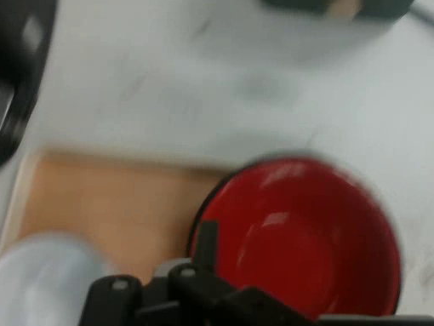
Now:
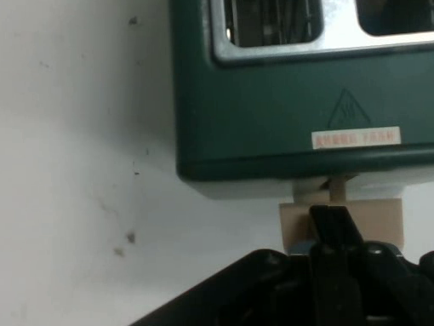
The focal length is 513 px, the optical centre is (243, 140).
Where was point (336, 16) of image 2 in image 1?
out of view
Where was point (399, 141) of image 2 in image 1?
out of view
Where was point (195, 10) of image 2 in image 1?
out of view
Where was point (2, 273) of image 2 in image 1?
[107, 35]
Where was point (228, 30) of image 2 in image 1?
out of view
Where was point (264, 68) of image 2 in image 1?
out of view
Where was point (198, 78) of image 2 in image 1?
out of view
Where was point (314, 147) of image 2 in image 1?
out of view
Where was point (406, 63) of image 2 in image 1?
out of view
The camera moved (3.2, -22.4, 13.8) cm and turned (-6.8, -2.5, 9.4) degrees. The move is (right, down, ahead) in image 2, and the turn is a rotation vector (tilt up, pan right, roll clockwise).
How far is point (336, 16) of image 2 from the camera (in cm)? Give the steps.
In image 1: out of view, so can't triangulate
Depth ~ 19.4 cm
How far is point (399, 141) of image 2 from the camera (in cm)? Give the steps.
In image 1: out of view, so can't triangulate
Depth ~ 18.6 cm
